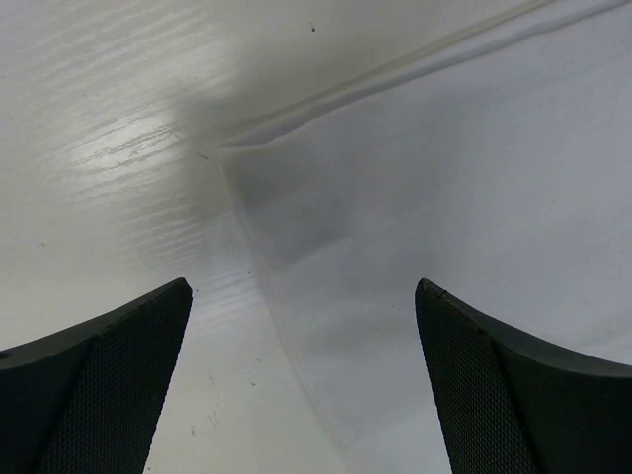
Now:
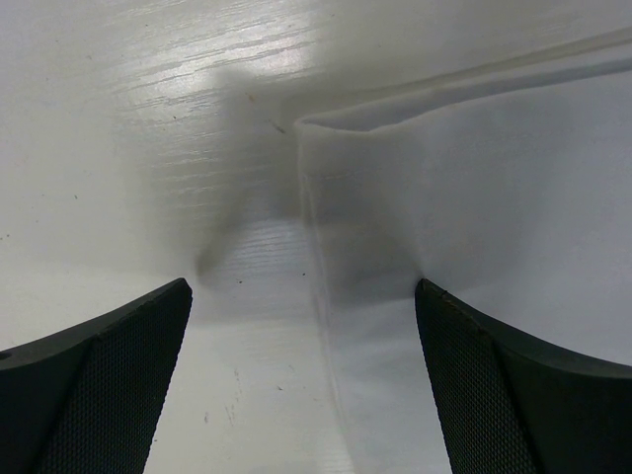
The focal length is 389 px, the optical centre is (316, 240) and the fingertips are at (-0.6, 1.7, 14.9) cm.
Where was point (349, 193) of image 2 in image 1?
[266, 195]
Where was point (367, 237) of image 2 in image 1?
[291, 229]
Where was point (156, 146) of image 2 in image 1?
[106, 188]
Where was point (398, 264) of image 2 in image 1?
[322, 249]
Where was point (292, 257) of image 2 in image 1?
[236, 258]
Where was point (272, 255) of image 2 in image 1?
[219, 260]
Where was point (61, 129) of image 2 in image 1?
[24, 189]
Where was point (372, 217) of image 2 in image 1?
[290, 212]
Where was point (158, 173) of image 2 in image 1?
[112, 208]
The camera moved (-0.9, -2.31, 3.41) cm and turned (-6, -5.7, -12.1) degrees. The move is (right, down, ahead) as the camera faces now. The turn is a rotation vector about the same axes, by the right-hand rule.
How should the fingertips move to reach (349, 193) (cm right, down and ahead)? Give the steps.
Same point in image 1: (266, 195)
Lens distortion: small
Corrected for the turn = (266, 195) rotated by (6, 5.7, 12.1) degrees = (319, 148)
Shift in y = 148 - 193 = -45 px
Pixels from centre = 148 - 240 = -92 px
Depth = (focal length × move down - pixels from centre × move ahead) / shift = (389 × (-2.31) - (-92) × 3.41) / (-45) = (-898.59 - (-313.72)) / (-45) = -584.87 / (-45) = 13.0 cm
Right of the camera = (x - centre x) × depth / focal length = (349 - 316) × 13.0 / 389 = 1.1 cm
Down from the camera = (y - centre y) × depth / focal length = (193 - 240) × 13.0 / 389 = -1.6 cm
Offset = (right, down, depth) - fingertips = (1.1, -1.6, 13.0) - (-0.6, 1.7, 14.9) = (1.7, -3.3, -1.9) cm
Between the fingers? no
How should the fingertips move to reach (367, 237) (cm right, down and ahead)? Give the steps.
Same point in image 1: (291, 229)
Lens distortion: small
Corrected for the turn = (291, 229) rotated by (6, 5.7, 12.1) degrees = (337, 187)
Shift in y = 187 - 237 = -50 px
Pixels from centre = 187 - 240 = -53 px
Depth = (focal length × move down - pixels from centre × move ahead) / shift = (389 × (-2.31) - (-53) × 3.41) / (-50) = (-898.59 - (-180.73)) / (-50) = -717.86 / (-50) = 14.4 cm
Right of the camera = (x - centre x) × depth / focal length = (367 - 316) × 14.4 / 389 = 1.9 cm
Down from the camera = (y - centre y) × depth / focal length = (237 - 240) × 14.4 / 389 = -0.1 cm
Offset = (right, down, depth) - fingertips = (1.9, -0.1, 14.4) - (-0.6, 1.7, 14.9) = (2.5, -1.8, -0.5) cm
Between the fingers? maybe
